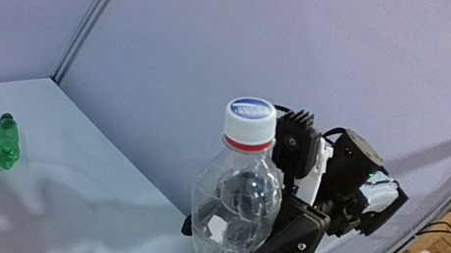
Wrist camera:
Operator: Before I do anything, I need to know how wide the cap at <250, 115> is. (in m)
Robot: 0.029
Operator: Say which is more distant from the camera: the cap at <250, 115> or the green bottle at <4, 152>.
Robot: green bottle
